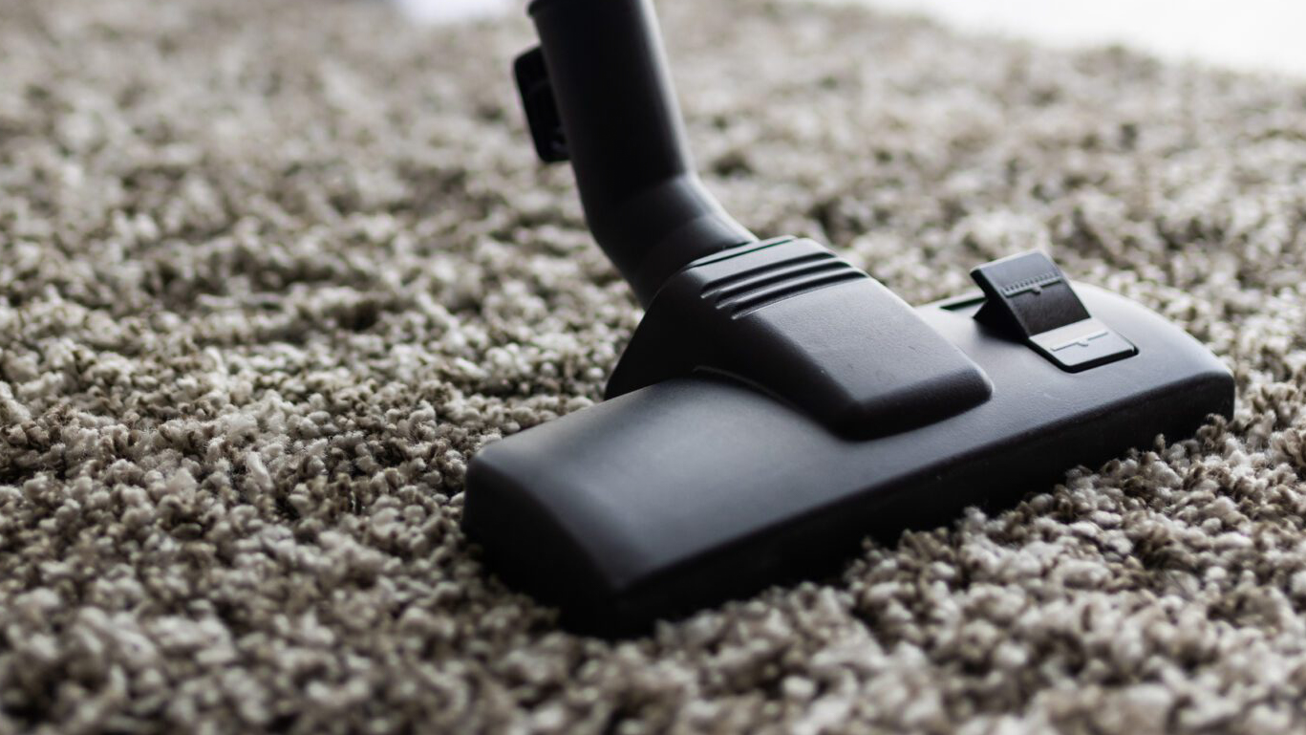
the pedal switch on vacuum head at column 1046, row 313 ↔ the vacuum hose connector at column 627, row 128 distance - 157 millimetres
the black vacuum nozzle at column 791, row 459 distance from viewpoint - 803 millimetres
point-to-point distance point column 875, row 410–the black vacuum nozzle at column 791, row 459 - 33 millimetres
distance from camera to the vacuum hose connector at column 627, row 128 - 919 millimetres
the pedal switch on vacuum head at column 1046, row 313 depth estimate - 881 millimetres
